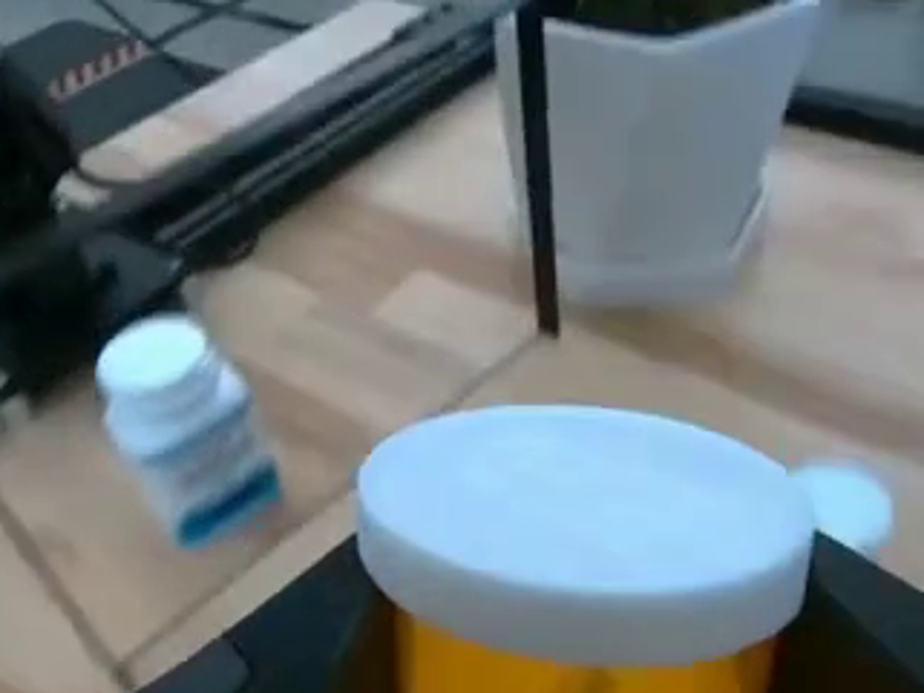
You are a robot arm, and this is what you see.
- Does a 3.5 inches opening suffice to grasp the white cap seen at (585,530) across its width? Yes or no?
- yes
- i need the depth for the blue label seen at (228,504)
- 37.5 centimetres
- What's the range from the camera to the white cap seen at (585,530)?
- 8.9 centimetres
